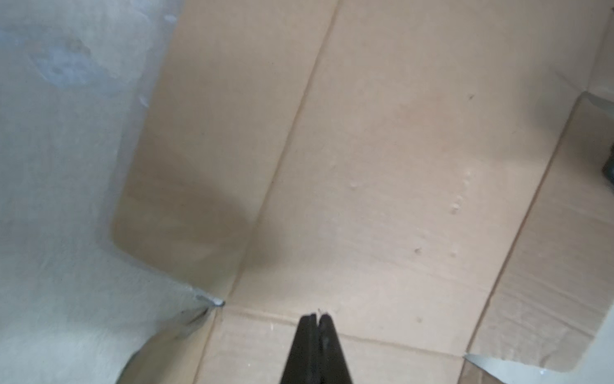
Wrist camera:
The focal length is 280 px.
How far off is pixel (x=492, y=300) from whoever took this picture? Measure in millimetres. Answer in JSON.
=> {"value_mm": 155}
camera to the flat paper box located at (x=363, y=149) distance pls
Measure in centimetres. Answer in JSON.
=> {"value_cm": 11.6}
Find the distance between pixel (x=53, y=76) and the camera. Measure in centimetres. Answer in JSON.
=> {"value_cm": 9.1}
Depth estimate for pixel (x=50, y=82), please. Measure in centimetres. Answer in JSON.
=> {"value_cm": 9.1}
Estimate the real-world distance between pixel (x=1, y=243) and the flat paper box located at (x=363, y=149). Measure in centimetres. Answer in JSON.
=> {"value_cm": 13.3}
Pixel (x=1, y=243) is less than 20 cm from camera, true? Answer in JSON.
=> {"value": true}
